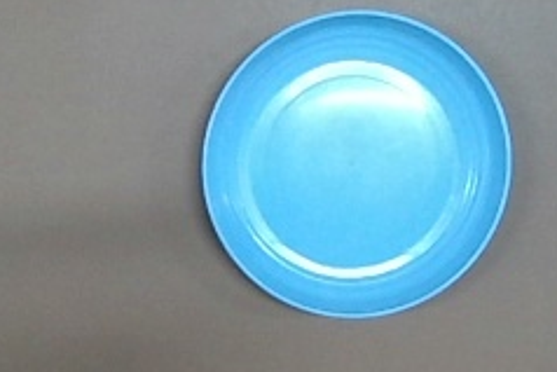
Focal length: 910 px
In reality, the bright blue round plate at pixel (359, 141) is 196 mm wide.
